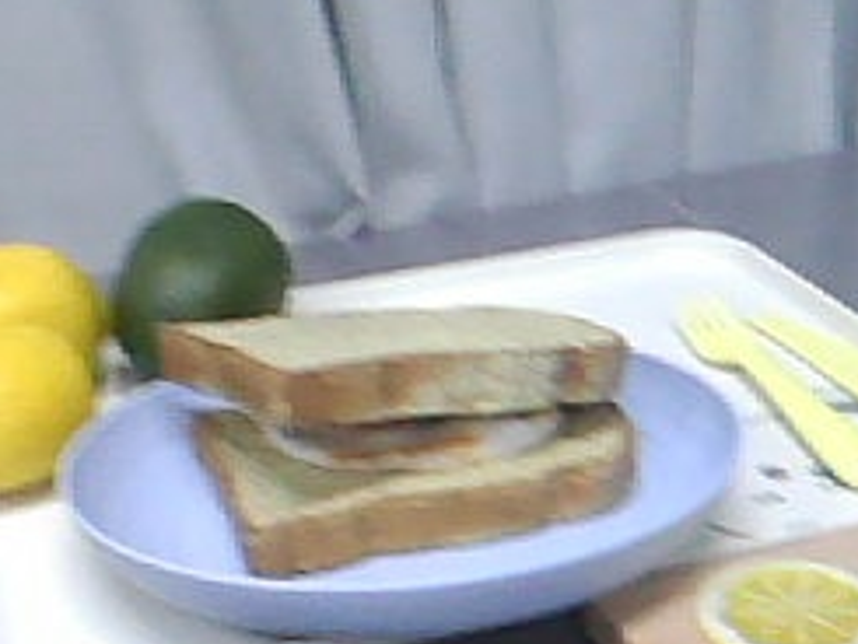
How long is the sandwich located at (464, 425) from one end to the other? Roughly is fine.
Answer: That's around 15 centimetres.
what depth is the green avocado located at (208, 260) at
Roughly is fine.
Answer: Close to 66 centimetres.
